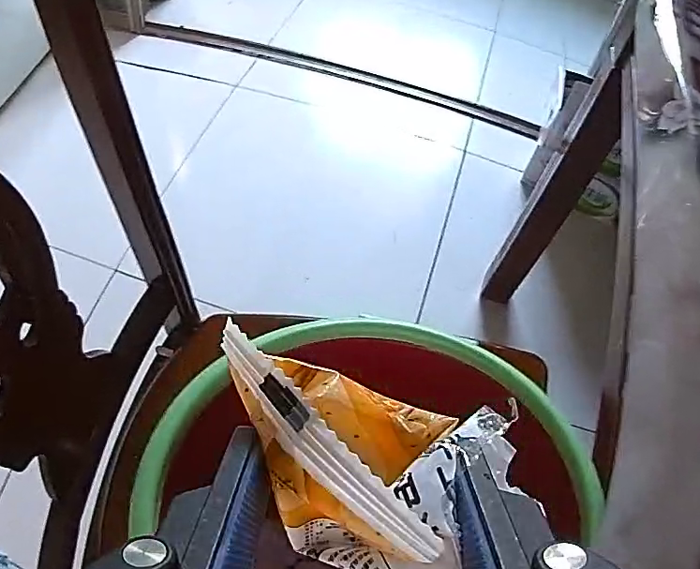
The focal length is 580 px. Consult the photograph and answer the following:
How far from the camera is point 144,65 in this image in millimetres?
1411

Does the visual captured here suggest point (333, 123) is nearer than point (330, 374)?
No

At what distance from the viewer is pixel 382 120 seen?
54.42 inches

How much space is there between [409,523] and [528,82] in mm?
1652

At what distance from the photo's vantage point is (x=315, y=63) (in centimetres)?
147.1

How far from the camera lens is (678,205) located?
0.318 meters

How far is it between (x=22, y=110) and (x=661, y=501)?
1.563 m

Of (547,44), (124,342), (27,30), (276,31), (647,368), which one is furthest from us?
(547,44)

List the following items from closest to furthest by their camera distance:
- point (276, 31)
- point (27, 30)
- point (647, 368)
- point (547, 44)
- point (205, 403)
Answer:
1. point (647, 368)
2. point (205, 403)
3. point (27, 30)
4. point (276, 31)
5. point (547, 44)

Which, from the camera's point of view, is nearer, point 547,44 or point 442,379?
point 442,379

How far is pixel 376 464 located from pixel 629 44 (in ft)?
1.970

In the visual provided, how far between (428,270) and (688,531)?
0.971 metres

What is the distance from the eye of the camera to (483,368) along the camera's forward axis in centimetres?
32.6

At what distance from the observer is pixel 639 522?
22.1 cm

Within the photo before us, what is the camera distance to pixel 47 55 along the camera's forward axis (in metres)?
1.408

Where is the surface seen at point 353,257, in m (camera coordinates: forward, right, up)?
(1.165, 0.008, 0.055)

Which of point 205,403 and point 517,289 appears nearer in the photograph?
point 205,403

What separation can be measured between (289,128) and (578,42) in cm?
108.6

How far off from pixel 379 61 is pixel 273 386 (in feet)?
5.025

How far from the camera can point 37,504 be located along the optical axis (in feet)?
2.739

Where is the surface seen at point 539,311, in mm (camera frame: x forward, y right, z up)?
(1148, 390, -55)

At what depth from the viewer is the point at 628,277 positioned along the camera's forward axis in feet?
1.071

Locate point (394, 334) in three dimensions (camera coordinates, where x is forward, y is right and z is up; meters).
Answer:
(0.336, 0.026, -0.029)
